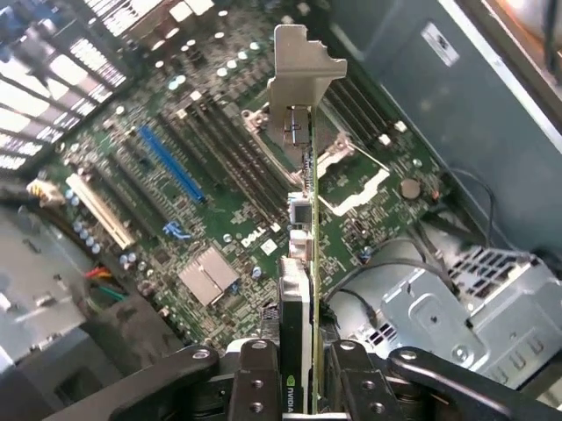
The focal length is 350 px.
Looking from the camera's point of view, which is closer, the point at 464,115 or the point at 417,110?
the point at 464,115

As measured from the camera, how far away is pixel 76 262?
0.317 meters

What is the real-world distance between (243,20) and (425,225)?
28.0 cm

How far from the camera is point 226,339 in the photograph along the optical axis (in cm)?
34.4

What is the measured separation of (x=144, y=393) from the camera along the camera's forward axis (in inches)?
3.16

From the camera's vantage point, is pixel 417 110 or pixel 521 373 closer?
pixel 521 373

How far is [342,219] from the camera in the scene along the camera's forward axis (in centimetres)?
34.6

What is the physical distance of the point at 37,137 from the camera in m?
0.311

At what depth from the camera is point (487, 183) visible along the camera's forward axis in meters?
0.304

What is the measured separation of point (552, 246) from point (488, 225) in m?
0.055

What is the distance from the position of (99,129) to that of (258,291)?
22.6 centimetres

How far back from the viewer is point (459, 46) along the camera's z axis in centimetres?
22.2

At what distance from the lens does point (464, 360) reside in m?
0.268

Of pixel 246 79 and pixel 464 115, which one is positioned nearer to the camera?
pixel 464 115

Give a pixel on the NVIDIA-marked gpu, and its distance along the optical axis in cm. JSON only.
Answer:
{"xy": [295, 289], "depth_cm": 13.2}

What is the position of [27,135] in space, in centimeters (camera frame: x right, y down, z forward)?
(-22.1, -6.9, 29.9)

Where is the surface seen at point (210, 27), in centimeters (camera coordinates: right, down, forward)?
(-6.9, -18.6, 34.1)

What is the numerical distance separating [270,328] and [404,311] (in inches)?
6.82
